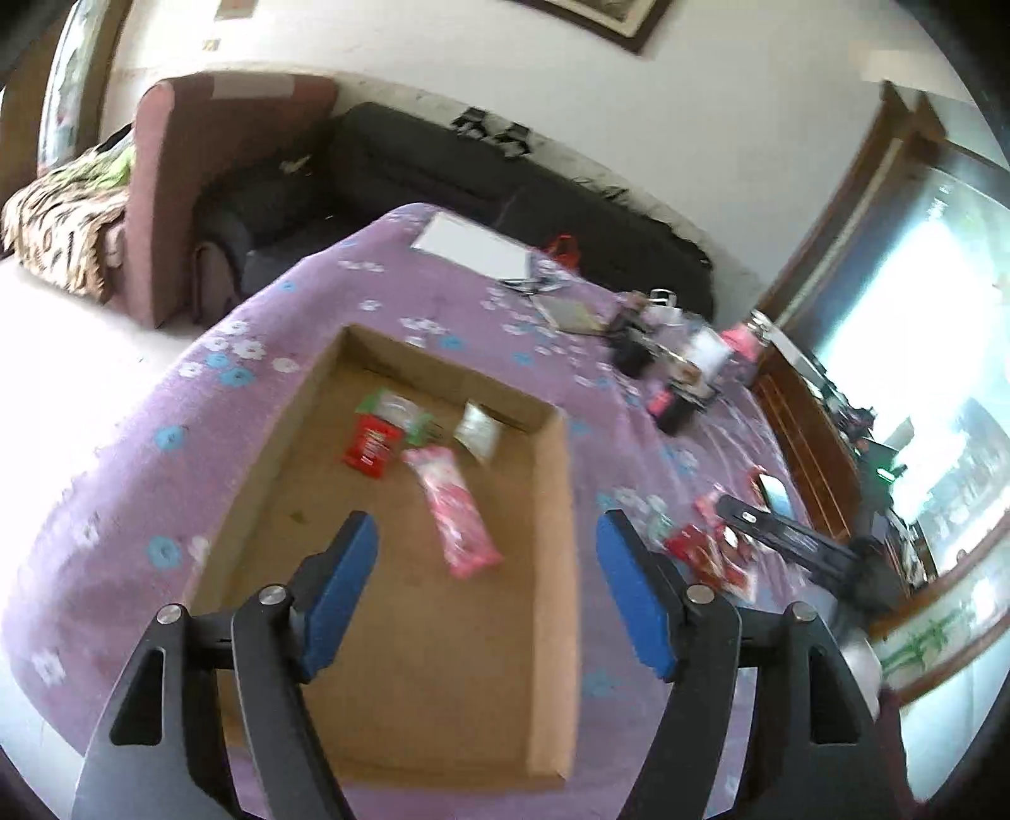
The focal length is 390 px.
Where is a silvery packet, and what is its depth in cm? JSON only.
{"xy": [478, 431], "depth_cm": 31.8}
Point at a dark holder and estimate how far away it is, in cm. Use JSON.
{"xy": [676, 404], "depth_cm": 46.2}
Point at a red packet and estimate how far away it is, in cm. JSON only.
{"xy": [373, 446], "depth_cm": 25.9}
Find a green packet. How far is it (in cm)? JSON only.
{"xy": [398, 407], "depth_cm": 28.9}
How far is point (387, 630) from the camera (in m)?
0.19
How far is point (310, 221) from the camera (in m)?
1.20
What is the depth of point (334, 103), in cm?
123.2
